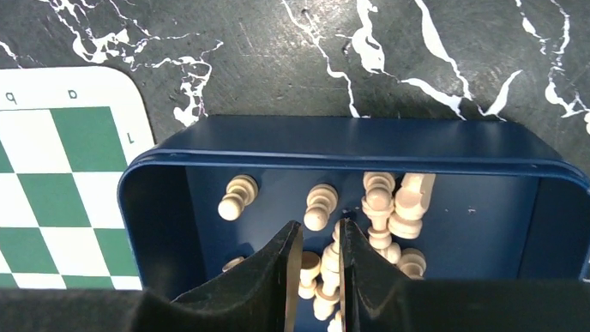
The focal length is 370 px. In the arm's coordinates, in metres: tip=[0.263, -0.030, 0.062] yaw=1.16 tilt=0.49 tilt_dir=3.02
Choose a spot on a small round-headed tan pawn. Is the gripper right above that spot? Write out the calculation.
Small round-headed tan pawn: at (242, 189)
Going straight down, the gripper lands at: (334, 182)
Error right in the picture ~ -0.046 m
Error up in the picture ~ -0.003 m
Picture right, in the arm's axes = (cos(yaw), sin(yaw)) = (cos(1.16), sin(1.16)) = (0.399, 0.917)
Picture up, in the arm's axes = (-sin(yaw), cos(yaw)) = (-0.917, 0.399)
Move = error right * picture right + error up * picture up = -0.046 * (0.399, 0.917) + (-0.003) * (-0.917, 0.399) = (-0.016, -0.043) m
New position = tip + move = (0.263, -0.030) + (-0.016, -0.043) = (0.247, -0.073) m
Distance to move = sqrt((-0.016)**2 + (-0.043)**2) = 0.046 m
Lined up (within 0.02 m)? 0.046 >= 0.02, so no
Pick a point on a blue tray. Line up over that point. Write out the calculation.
Blue tray: at (512, 217)
Going straight down, the gripper lands at: (334, 182)
Error right in the picture ~ 0.092 m
Error up in the picture ~ -0.016 m
Picture right, in the arm's axes = (cos(yaw), sin(yaw)) = (cos(1.16), sin(1.16)) = (0.399, 0.917)
Picture up, in the arm's axes = (-sin(yaw), cos(yaw)) = (-0.917, 0.399)
Move = error right * picture right + error up * picture up = 0.092 * (0.399, 0.917) + (-0.016) * (-0.917, 0.399) = (0.051, 0.078) m
New position = tip + move = (0.263, -0.030) + (0.051, 0.078) = (0.314, 0.048) m
Distance to move = sqrt(0.051**2 + 0.078**2) = 0.093 m
Lined up already (within 0.02 m)? 0.093 >= 0.02, so no
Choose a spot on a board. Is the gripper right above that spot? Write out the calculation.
Board: at (63, 133)
Going straight down, the gripper lands at: (334, 182)
Error right in the picture ~ -0.150 m
Error up in the picture ~ 0.021 m
Picture right, in the arm's axes = (cos(yaw), sin(yaw)) = (cos(1.16), sin(1.16)) = (0.399, 0.917)
Picture up, in the arm's axes = (-sin(yaw), cos(yaw)) = (-0.917, 0.399)
Move = error right * picture right + error up * picture up = -0.150 * (0.399, 0.917) + 0.021 * (-0.917, 0.399) = (-0.079, -0.129) m
New position = tip + move = (0.263, -0.030) + (-0.079, -0.129) = (0.184, -0.159) m
Distance to move = sqrt((-0.079)**2 + (-0.129)**2) = 0.151 m
Lined up (within 0.02 m)? 0.151 >= 0.02, so no
